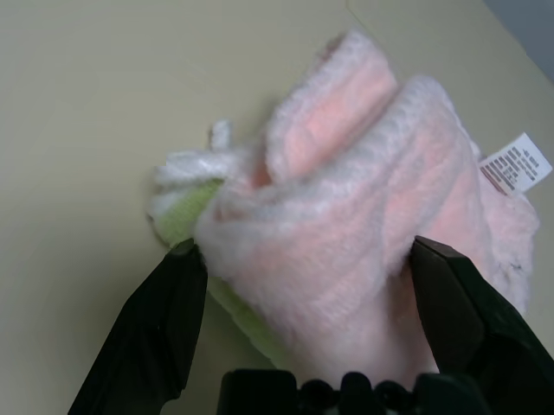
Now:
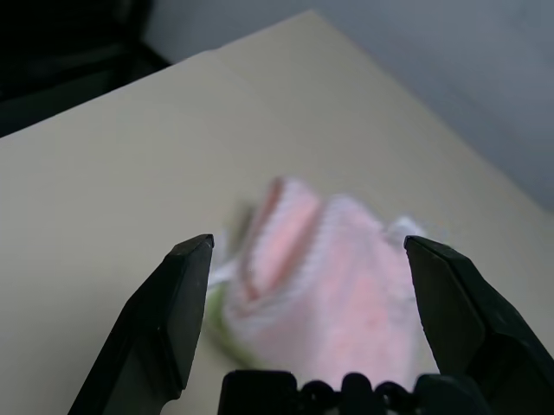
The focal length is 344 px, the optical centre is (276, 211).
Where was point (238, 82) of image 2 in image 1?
out of view
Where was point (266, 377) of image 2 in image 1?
on the gripper
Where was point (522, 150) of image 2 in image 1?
out of view
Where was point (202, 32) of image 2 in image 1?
out of view
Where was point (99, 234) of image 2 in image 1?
[29, 89]
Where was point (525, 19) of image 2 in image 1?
out of view
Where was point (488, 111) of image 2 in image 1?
out of view
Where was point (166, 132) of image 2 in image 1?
out of view
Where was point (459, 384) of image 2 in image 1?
on the gripper
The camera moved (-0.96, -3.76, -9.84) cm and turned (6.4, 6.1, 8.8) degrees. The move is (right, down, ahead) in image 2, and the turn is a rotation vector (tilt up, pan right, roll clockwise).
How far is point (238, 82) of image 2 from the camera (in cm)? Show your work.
In image 1: out of view, so can't triangulate
Depth by eye ≈ 48.9 cm
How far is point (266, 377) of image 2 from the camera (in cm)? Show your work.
In image 1: it moves with the camera, so can't triangulate
Depth by eye ≈ 6.4 cm
